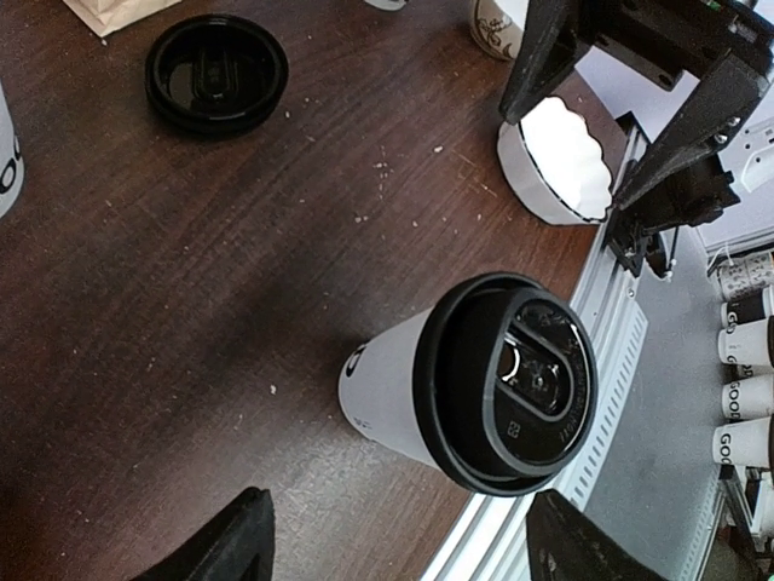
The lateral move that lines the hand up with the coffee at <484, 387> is 2.5 cm to the right.
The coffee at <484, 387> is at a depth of 12.1 cm.
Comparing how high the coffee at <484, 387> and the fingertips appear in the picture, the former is higher.
